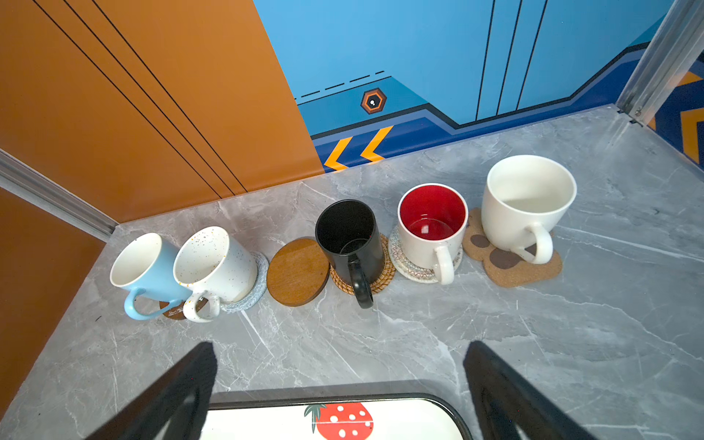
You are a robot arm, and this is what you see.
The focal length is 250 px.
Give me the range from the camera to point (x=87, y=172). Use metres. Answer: 0.546 m
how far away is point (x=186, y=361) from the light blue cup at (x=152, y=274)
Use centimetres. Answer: 35.9 cm
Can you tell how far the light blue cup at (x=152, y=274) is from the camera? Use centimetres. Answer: 35.7 cm
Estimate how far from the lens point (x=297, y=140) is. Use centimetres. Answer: 50.5 cm
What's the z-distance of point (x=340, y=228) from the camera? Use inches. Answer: 14.5 in
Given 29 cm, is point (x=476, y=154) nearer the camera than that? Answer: No
